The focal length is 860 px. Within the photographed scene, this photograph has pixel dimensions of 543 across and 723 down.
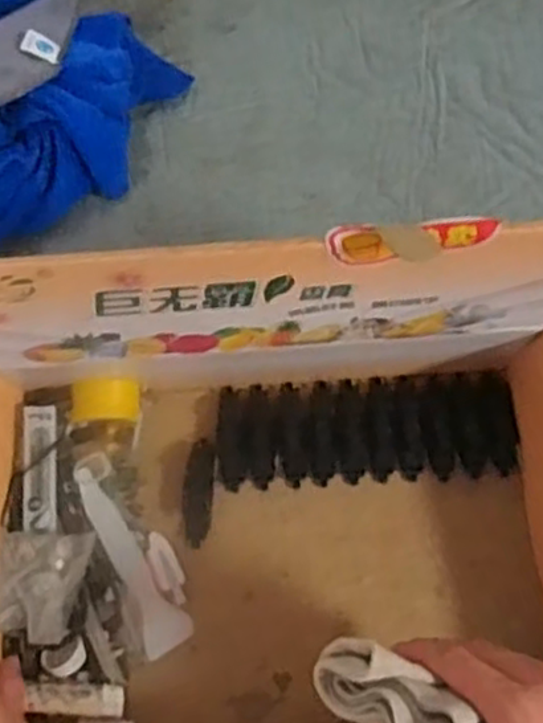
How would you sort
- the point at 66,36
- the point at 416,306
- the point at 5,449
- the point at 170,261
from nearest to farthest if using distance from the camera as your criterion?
the point at 170,261, the point at 416,306, the point at 5,449, the point at 66,36

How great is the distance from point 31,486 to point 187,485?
120 millimetres

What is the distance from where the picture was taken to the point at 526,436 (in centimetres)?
67.0

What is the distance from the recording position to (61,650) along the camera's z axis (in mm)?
628

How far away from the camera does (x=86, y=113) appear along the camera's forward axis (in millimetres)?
756

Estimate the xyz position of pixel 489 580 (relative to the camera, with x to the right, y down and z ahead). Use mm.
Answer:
(167, 167, 665)

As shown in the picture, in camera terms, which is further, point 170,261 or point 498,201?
point 498,201

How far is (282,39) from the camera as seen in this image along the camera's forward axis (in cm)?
87.9

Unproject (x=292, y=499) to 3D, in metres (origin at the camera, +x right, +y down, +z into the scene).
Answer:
(0.016, 0.109, 0.688)

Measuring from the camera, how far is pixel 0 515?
62.8 centimetres

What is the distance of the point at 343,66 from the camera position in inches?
34.16

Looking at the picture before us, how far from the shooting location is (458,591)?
66.0 cm

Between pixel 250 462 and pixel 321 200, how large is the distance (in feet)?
0.879

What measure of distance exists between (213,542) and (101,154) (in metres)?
0.361

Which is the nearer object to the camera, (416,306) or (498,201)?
(416,306)

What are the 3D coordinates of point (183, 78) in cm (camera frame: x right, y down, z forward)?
(-8.8, -28.2, 84.7)

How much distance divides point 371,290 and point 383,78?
1.305 feet

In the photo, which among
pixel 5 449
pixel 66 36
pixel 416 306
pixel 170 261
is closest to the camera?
pixel 170 261

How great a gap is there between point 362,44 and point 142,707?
0.654m

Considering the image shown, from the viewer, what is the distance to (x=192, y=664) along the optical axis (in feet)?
2.106

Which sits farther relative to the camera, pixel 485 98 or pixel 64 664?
pixel 485 98

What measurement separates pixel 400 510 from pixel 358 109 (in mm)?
405

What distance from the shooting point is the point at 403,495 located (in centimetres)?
68.7
